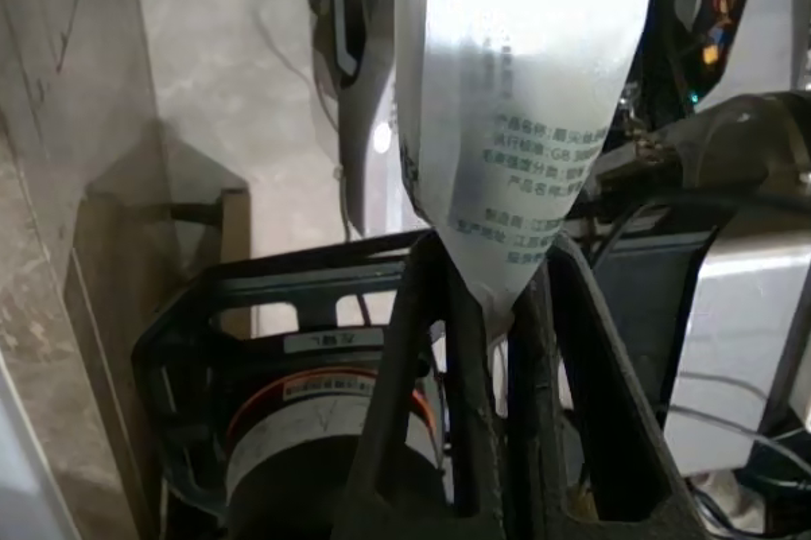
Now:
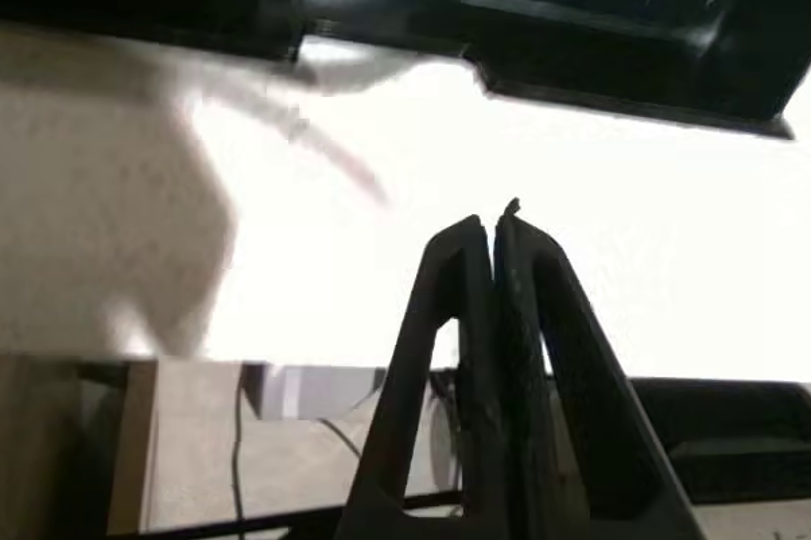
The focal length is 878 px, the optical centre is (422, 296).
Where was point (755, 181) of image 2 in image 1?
out of view
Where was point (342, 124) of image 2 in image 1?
out of view
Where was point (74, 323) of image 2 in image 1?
out of view
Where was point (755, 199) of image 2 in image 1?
out of view
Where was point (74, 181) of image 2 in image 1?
out of view
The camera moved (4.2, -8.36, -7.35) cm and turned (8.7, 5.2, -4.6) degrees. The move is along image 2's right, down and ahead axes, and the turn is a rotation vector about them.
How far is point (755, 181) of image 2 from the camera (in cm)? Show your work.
In image 1: out of view, so can't triangulate
Estimated depth ≈ 29.3 cm
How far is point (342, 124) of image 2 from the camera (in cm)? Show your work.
In image 1: out of view, so can't triangulate
Estimated depth ≈ 25.6 cm
